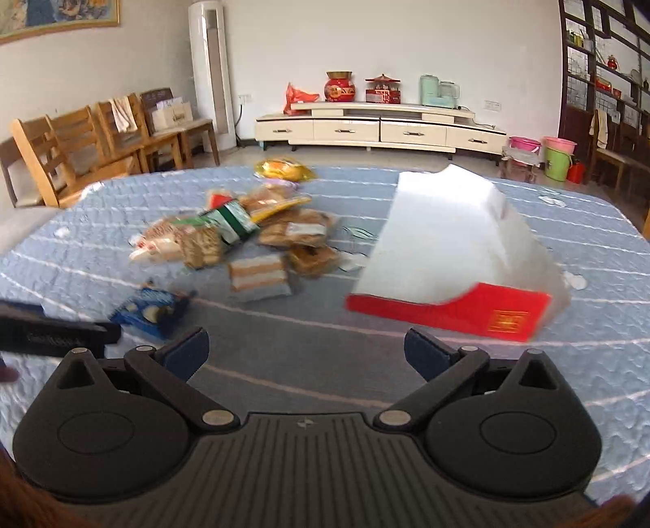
The depth of point (405, 507) is 3.5 centimeters.
Point (76, 313) lies at roughly 25.4 centimeters from the camera.
The distance of point (69, 208) from point (299, 56) is about 243.9 centimeters.
